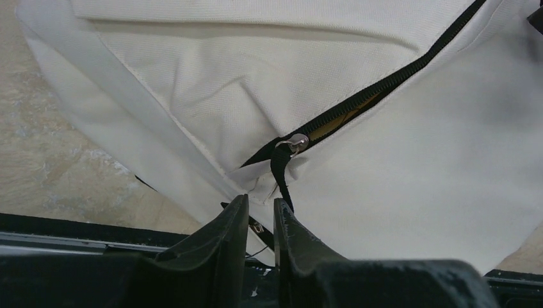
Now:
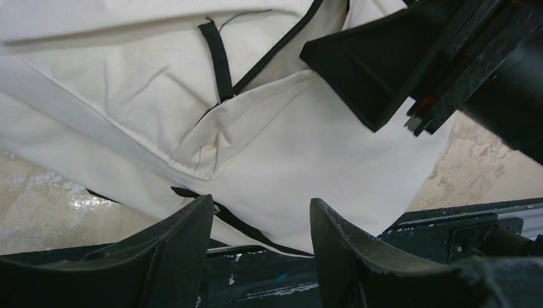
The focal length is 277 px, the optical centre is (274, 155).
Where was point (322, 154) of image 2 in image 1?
[391, 201]
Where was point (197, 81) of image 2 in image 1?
[272, 100]
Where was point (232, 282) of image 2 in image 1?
[254, 294]
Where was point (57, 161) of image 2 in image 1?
[112, 143]
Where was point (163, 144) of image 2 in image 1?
[221, 156]
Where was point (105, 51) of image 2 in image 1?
[183, 45]
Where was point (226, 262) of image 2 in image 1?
[254, 274]
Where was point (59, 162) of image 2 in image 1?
[113, 145]
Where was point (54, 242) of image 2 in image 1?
[94, 216]
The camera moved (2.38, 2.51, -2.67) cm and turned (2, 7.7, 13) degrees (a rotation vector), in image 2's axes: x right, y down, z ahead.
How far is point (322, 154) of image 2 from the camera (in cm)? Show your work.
Match in image 1: (391, 201)
Lens distortion: small
Without the rotation = (391, 201) rotated by (-2, -7.7, -13) degrees = (358, 186)
Parallax in x = 358 - 322 = 36 px
Pixels from centre = 358 - 274 = 84 px
Depth = (focal length * move right - pixels from centre * move ahead) / parallax = (277 * 2.38 - 84 * (-2.67)) / 36 = (659.26 - (-224.28)) / 36 = 883.54 / 36 = 24.5 cm
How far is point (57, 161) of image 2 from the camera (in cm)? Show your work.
Match in image 1: (112, 143)
Lens distortion: small
Without the rotation = (112, 143) rotated by (-2, -7.7, -13) degrees = (60, 197)
Parallax in y = 197 - 161 = 36 px
Pixels from centre = 197 - 155 = 42 px
Depth = (focal length * move down - pixels from centre * move ahead) / parallax = (277 * 2.51 - 42 * (-2.67)) / 36 = (695.27 - (-112.14)) / 36 = 807.41 / 36 = 22.4 cm
